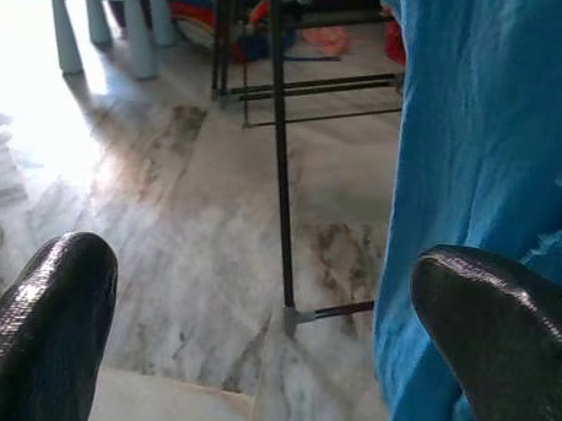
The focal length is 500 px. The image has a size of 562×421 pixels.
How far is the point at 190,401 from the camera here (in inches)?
31.83

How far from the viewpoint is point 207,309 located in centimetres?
94.4

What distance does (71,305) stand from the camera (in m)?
0.07

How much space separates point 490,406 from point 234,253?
3.231 ft

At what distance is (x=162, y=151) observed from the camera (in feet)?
4.28

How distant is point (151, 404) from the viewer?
800 millimetres

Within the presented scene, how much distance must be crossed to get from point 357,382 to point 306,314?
5.73 inches

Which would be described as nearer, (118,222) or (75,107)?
(118,222)

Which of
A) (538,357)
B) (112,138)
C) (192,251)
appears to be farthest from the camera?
(112,138)

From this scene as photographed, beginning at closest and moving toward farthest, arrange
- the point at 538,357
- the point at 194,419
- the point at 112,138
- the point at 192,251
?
the point at 538,357
the point at 194,419
the point at 192,251
the point at 112,138

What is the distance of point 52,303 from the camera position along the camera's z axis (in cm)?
7.0

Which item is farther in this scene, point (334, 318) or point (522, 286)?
point (334, 318)

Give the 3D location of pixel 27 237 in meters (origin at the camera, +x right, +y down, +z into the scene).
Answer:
(-0.556, 0.059, 1.051)

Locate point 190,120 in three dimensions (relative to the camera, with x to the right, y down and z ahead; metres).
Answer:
(-0.258, -0.254, 1.416)

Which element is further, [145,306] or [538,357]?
[145,306]

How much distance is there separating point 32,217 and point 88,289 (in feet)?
3.77

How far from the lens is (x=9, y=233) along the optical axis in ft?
3.47

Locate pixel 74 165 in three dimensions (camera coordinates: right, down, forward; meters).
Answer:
(-0.529, -0.116, 1.246)

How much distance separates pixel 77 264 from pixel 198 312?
34.89 inches

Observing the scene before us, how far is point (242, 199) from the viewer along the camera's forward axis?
1183mm

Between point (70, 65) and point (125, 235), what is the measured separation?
2.561ft

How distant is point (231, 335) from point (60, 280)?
0.86m

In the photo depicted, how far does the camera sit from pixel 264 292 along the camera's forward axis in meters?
0.98
